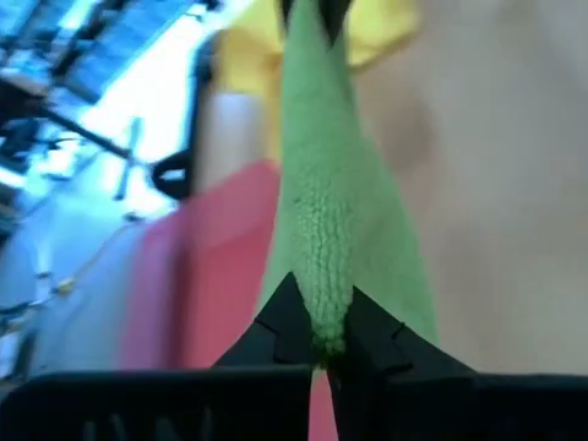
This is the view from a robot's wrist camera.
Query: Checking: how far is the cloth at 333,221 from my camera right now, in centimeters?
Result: 10.0 cm.
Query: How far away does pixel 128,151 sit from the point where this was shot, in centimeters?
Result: 294.6 cm.
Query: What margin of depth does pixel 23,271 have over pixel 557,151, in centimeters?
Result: 322.7 cm.
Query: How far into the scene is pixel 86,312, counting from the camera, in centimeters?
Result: 244.0 cm.
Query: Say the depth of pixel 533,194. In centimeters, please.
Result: 24.5 cm.
